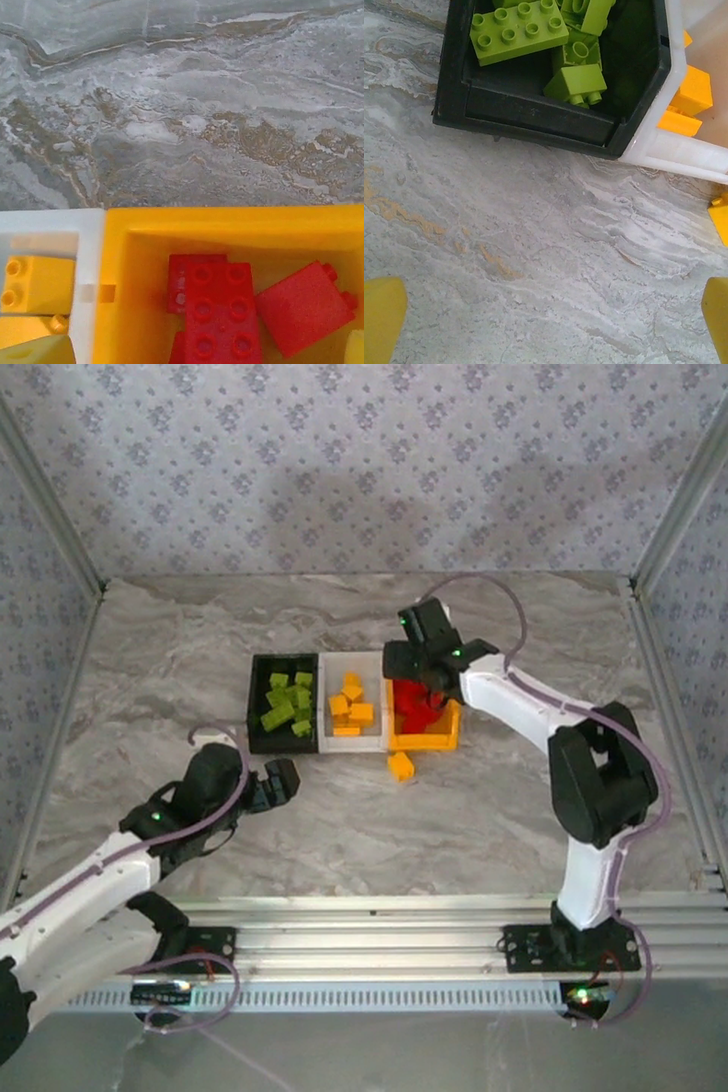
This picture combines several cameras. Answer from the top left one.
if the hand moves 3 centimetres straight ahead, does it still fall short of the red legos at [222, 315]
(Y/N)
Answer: Y.
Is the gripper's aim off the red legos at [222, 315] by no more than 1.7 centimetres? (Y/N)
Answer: N.
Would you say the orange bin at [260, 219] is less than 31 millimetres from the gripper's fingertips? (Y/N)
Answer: N.
